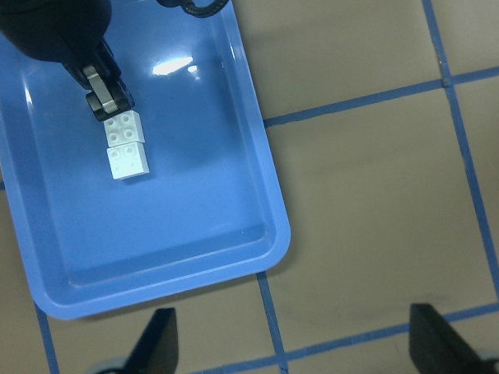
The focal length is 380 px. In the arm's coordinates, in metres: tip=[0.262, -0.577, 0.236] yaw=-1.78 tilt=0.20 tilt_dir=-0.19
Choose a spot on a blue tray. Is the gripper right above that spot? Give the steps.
Blue tray: at (108, 244)
Going straight down, the gripper lands at: (278, 257)
Gap right in the picture ≈ -0.181 m
Gap up in the picture ≈ 0.013 m
Picture right, in the arm's axes = (cos(yaw), sin(yaw)) = (cos(-1.78), sin(-1.78)) = (-0.208, -0.978)
Picture up, in the arm's axes = (-sin(yaw), cos(yaw)) = (0.978, -0.208)
Move = gap right × picture right + gap up × picture up = -0.181 × (-0.208, -0.978) + 0.013 × (0.978, -0.208) = (0.050, 0.174) m
Goal = tip + move = (0.262, -0.577) + (0.050, 0.174) = (0.312, -0.403) m
Distance to move = √(0.050² + 0.174²) = 0.181 m
Lined up (within 0.02 m)? 0.181 ≥ 0.02, so no
